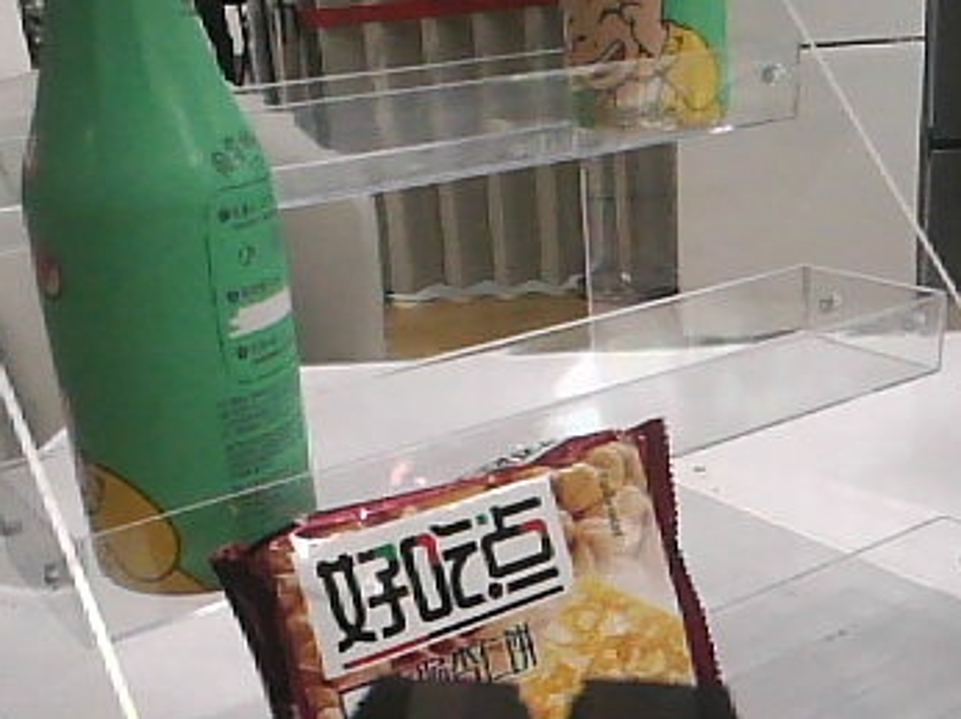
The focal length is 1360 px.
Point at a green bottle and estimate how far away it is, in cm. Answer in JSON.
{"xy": [151, 212], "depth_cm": 34.5}
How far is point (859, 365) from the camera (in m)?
0.52
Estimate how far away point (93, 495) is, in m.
0.38
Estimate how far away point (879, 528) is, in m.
0.64
